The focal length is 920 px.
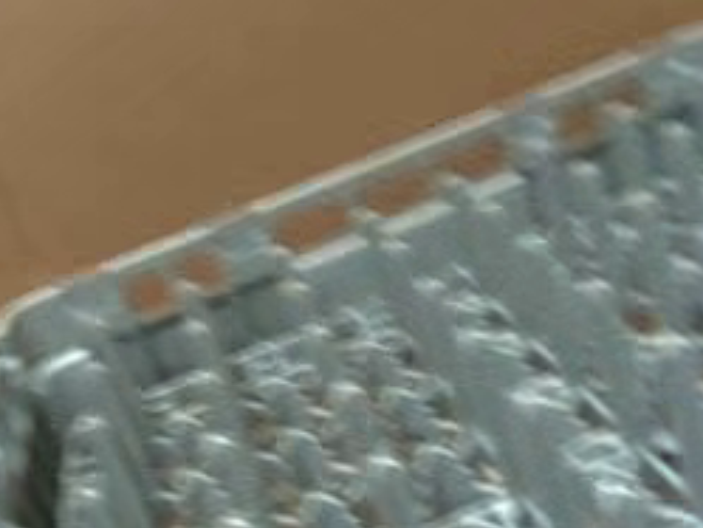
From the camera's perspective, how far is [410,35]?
58.9cm

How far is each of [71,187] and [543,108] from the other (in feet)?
1.013

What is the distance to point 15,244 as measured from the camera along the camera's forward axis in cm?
61.2

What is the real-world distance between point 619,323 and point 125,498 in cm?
24.7

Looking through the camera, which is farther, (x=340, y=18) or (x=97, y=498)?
(x=340, y=18)

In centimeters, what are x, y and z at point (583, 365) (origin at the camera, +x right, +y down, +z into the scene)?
(10.6, 4.6, 44.5)

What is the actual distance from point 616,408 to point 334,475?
0.133m

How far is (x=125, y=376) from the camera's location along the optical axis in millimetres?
538

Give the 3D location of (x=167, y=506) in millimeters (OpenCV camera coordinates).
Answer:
(-93, 120, 466)

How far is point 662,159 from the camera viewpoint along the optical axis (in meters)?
0.583

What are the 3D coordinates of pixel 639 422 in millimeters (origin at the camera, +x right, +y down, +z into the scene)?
(117, 64, 396)

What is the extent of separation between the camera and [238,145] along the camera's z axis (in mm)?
603

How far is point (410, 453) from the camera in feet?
1.494

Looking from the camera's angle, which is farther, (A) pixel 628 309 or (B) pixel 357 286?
(B) pixel 357 286

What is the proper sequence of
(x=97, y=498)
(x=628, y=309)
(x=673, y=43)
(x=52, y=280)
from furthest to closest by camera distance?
(x=52, y=280)
(x=673, y=43)
(x=628, y=309)
(x=97, y=498)

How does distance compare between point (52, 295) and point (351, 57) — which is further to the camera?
point (351, 57)

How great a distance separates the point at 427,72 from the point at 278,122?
104 mm

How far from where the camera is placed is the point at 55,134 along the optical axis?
0.584 metres

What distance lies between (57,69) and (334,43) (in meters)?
0.180

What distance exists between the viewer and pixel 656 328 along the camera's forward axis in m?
0.485

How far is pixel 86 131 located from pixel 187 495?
26.1cm

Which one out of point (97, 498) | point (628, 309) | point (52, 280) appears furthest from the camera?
point (52, 280)

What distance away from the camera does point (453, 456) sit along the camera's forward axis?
1.331 ft
